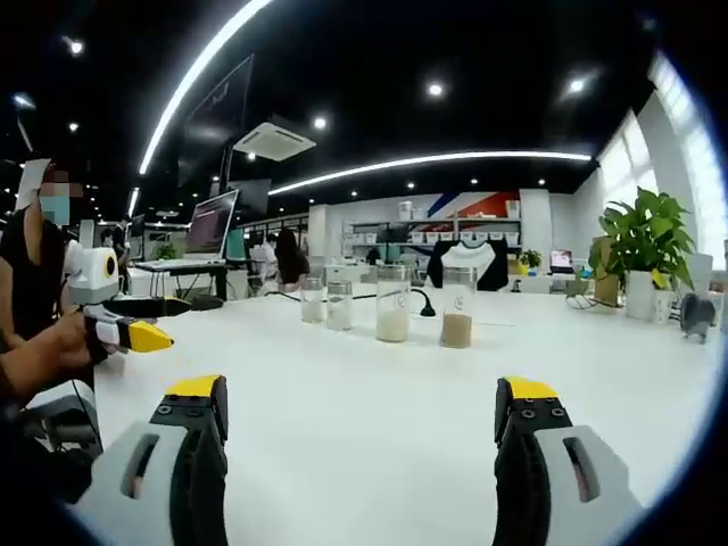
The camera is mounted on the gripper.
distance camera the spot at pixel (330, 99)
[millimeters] 2381 millimeters.
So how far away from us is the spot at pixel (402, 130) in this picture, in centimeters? 313.4 centimeters.
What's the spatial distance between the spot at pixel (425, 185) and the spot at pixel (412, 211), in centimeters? 73.6 centimeters.
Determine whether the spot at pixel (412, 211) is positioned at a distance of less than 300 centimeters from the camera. No.
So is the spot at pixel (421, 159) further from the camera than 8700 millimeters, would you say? No.
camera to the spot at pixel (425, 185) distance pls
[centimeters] 530.7 centimeters.
